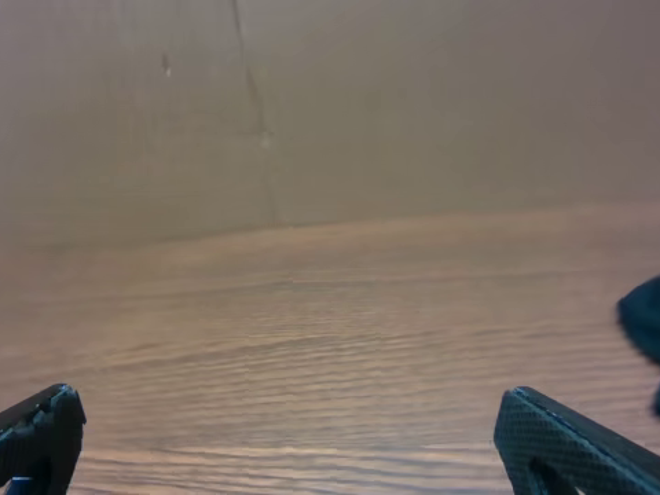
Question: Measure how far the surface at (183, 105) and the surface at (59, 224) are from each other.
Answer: 28.4 centimeters

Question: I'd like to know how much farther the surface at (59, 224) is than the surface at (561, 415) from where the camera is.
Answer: 56.9 centimeters

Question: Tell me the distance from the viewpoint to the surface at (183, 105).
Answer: 56.5 centimeters

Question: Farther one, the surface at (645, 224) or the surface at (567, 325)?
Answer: The surface at (645, 224)

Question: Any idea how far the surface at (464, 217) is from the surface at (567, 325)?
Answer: 24.3 centimeters

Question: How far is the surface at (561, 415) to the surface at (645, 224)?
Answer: 57.3 centimeters

